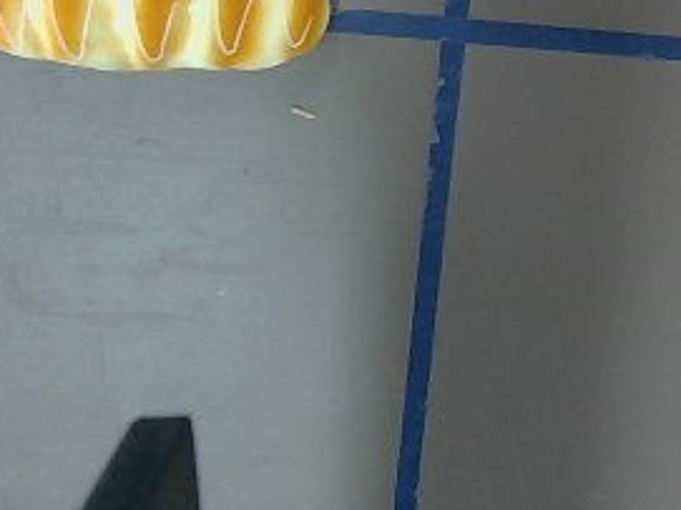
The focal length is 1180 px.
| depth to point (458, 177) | 47.9 centimeters. |
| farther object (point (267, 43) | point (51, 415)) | Point (51, 415). |
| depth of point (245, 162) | 47.9 centimeters. |
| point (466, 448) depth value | 51.5 centimeters. |
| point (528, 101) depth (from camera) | 47.0 centimeters. |
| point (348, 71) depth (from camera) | 46.8 centimeters. |
